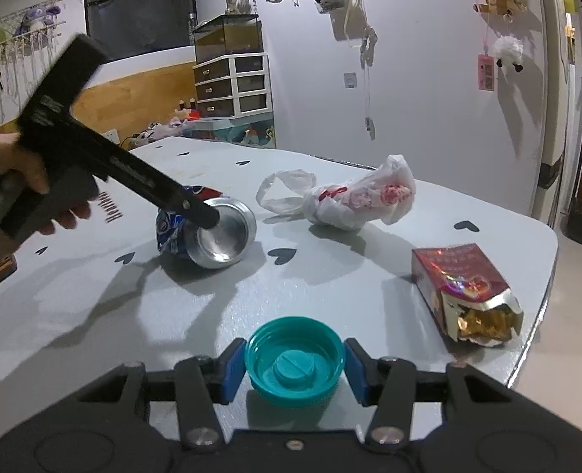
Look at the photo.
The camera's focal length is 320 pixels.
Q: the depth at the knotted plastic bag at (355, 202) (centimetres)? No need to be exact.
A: That's 26 cm.
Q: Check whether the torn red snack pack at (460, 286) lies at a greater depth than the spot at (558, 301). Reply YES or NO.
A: NO.
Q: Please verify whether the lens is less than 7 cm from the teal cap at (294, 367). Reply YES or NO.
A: NO.
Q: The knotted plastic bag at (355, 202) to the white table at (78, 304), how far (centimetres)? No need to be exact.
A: Best guess: 28 cm.
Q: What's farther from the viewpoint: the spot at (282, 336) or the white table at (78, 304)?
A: That's the white table at (78, 304).
